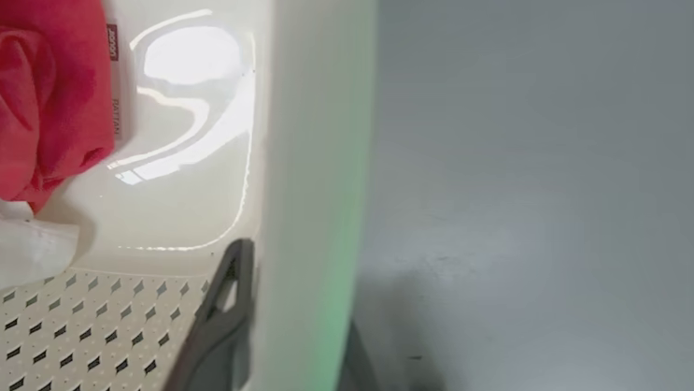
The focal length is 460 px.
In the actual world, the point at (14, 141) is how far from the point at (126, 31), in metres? Around 0.074 m, point to point.
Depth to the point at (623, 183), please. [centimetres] About 23.3 cm from the camera.
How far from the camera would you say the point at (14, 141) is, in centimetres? It's roughly 17.8 cm from the lens.
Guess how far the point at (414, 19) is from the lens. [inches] It's about 8.3 in away.
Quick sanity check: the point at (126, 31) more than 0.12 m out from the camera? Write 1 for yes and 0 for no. 1
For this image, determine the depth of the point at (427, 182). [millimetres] That's 239 mm.
